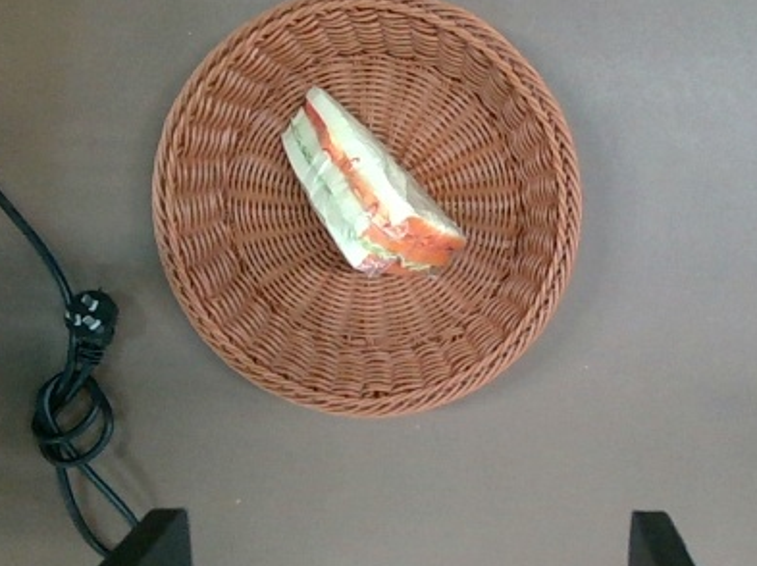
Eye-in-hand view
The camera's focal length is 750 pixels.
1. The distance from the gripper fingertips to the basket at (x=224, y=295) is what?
roughly 41.2 centimeters
